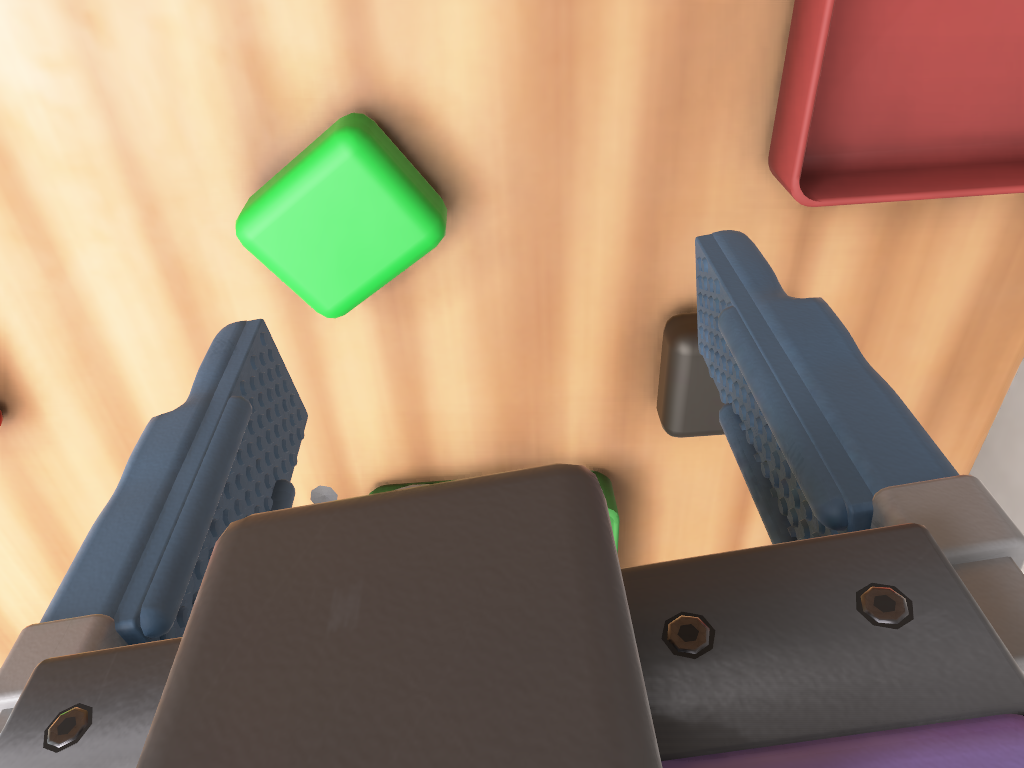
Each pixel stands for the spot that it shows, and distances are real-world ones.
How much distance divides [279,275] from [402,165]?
0.188ft

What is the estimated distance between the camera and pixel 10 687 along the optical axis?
0.086 meters

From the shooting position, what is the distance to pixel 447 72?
0.777 ft

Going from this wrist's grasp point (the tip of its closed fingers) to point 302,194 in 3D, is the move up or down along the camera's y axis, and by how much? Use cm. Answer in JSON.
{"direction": "up", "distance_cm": 4.9}

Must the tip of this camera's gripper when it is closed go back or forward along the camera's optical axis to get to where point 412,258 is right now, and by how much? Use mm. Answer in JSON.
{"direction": "forward", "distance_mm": 90}

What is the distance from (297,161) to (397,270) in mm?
47

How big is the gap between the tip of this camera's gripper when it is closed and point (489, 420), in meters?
0.173

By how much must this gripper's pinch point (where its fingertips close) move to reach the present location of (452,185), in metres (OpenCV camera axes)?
(-0.016, -0.060, 0.103)

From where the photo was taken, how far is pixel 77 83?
0.233 meters

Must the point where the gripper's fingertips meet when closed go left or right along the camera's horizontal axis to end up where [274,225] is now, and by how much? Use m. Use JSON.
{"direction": "left", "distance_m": 0.073}

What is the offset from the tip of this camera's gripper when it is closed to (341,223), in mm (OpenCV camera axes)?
(-51, -41, 80)

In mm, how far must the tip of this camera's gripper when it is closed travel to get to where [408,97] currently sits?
122

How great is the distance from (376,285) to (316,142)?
50 millimetres

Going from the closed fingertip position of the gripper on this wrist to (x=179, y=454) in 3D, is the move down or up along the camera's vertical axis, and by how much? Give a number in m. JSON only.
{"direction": "down", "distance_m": 0.023}

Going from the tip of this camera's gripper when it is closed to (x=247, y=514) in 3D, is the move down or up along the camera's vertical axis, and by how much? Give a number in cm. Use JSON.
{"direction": "down", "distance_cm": 3.5}

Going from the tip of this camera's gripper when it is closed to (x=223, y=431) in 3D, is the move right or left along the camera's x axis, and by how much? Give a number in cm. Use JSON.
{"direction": "left", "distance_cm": 4.4}

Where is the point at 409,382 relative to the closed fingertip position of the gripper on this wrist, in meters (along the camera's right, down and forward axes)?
(-0.039, 0.011, 0.156)

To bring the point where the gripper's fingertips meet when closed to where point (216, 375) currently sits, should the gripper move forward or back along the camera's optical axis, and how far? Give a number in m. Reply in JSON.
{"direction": "back", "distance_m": 0.021}

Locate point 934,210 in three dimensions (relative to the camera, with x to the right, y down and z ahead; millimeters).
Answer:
(161, -66, 275)

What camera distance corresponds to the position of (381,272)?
249 mm
